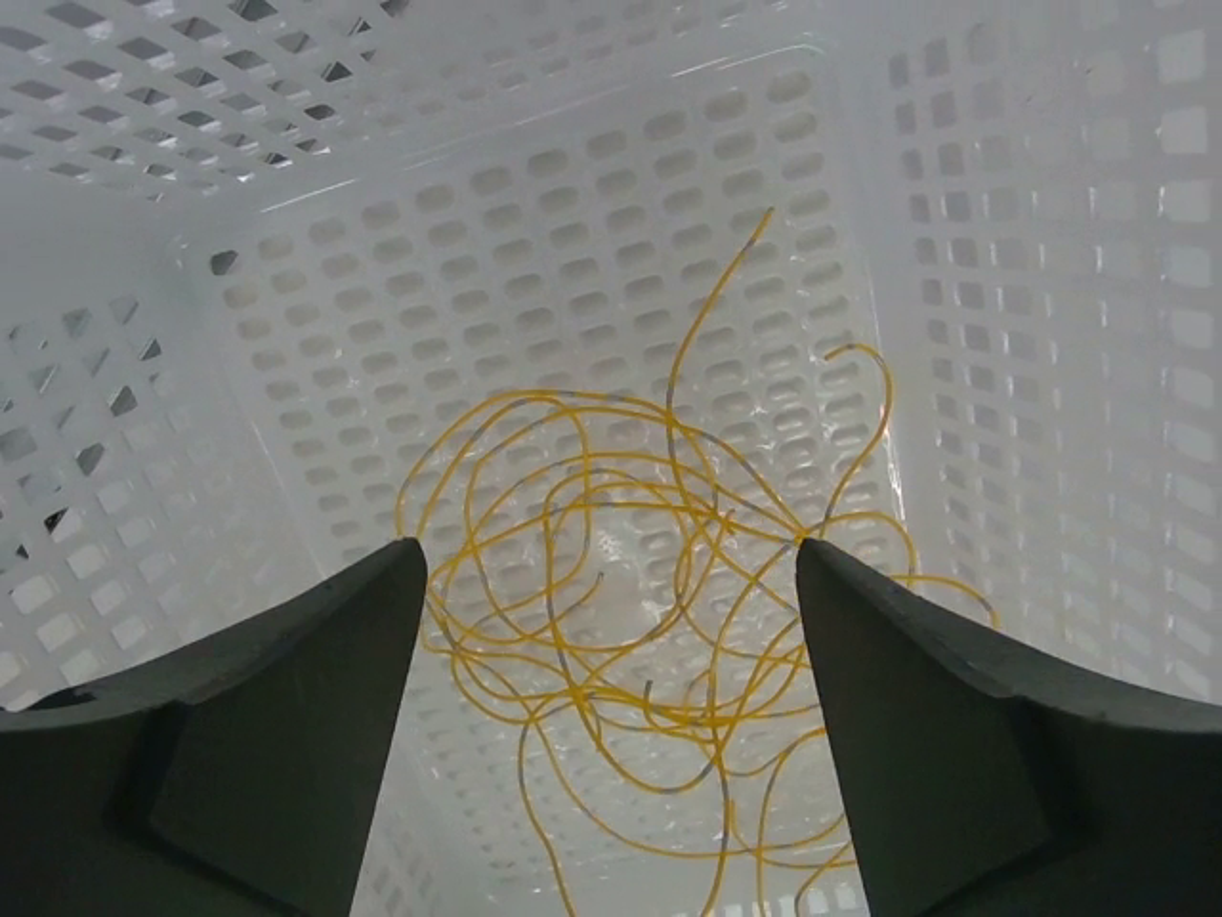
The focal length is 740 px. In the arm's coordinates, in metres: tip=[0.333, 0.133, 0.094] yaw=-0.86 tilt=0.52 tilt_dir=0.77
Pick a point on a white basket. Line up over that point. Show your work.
White basket: at (302, 224)
Spot straight below the gripper: (595, 443)
Offset right in the image: about -0.079 m
Offset up in the image: about 0.061 m
Image right, in the arm's axes = (cos(yaw), sin(yaw)) = (cos(-0.86), sin(-0.86)) = (0.652, -0.758)
Image up, in the arm's axes = (-sin(yaw), cos(yaw)) = (0.758, 0.652)
Move = offset right * image right + offset up * image up = -0.079 * (0.652, -0.758) + 0.061 * (0.758, 0.652) = (-0.005, 0.100) m
Goal = tip + move = (0.333, 0.133) + (-0.005, 0.100) = (0.328, 0.233) m
Distance to move = sqrt((-0.005)^2 + 0.100^2) = 0.100 m
Lined up already (within 0.02 m)? 0.100 >= 0.02, so no
